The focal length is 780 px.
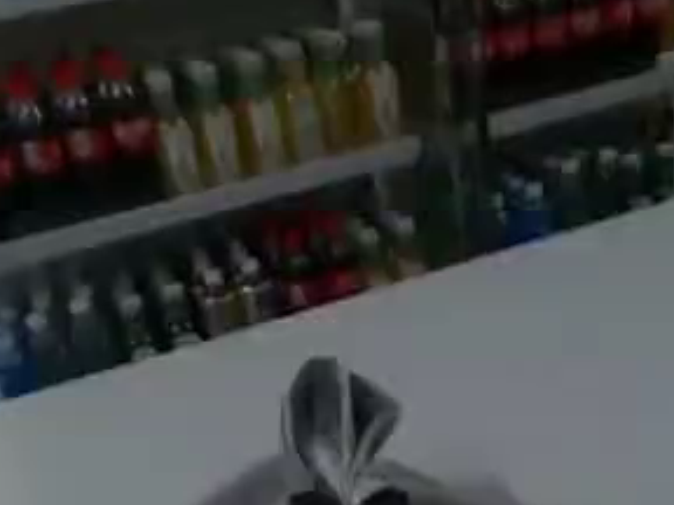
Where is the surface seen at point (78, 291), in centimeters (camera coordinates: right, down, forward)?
(-44.9, 6.7, 131.9)

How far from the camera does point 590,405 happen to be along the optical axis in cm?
39.6

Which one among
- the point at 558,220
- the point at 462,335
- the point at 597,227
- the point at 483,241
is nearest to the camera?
the point at 462,335

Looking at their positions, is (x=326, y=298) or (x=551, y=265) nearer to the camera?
(x=551, y=265)

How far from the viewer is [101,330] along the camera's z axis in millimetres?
1275

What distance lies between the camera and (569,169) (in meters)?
1.473

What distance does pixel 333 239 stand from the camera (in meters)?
1.362

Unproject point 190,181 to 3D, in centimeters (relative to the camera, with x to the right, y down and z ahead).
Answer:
(-24.2, -11.5, 127.2)

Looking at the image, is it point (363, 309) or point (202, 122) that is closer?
point (363, 309)

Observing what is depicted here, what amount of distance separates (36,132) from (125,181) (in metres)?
0.154

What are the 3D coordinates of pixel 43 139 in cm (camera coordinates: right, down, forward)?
(-45.5, -17.4, 118.9)

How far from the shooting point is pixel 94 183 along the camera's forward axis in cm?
123.3

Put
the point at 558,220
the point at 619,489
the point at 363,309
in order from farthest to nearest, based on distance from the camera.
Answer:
the point at 558,220 → the point at 363,309 → the point at 619,489

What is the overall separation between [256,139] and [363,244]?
0.267 metres

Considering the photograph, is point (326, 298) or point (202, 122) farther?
point (326, 298)

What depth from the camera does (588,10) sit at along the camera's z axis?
56.32 inches

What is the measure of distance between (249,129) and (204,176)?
106mm

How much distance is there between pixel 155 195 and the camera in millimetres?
1269

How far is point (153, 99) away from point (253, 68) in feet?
0.559

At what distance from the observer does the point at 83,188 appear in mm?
1231

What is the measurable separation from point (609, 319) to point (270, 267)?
3.068 feet

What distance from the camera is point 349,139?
4.435ft

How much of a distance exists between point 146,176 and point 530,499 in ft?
3.412
